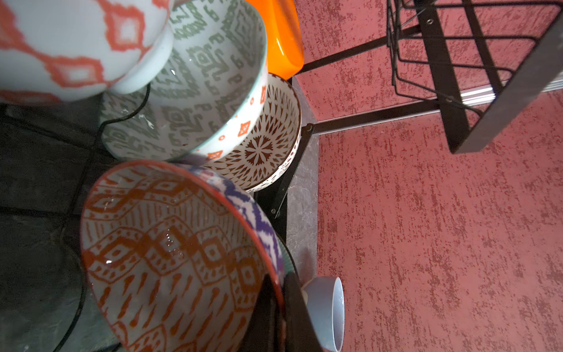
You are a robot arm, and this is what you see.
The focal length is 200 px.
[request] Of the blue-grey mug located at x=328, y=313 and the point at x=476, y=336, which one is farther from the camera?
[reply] The point at x=476, y=336.
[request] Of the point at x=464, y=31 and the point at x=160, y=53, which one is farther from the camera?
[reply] The point at x=464, y=31.
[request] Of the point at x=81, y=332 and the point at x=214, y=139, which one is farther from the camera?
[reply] The point at x=81, y=332.
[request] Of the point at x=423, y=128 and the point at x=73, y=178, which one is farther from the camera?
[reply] The point at x=423, y=128.
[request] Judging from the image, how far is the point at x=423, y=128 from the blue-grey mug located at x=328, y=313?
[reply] 22.0 inches.
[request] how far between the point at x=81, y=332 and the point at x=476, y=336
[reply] 25.8 inches.
